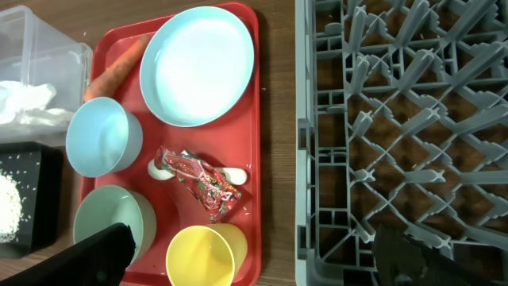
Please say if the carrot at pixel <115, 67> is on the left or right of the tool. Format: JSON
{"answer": "left"}
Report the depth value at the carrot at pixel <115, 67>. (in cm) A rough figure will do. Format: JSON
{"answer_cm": 41}
